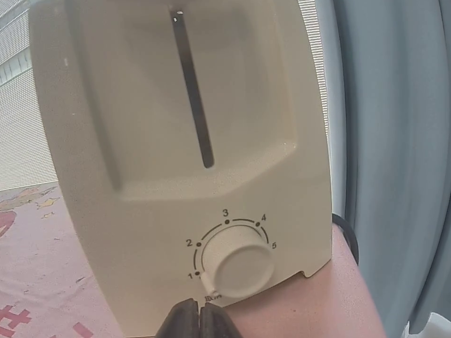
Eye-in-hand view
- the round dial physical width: 3.0 cm
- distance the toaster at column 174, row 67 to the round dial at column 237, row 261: 7.6 cm
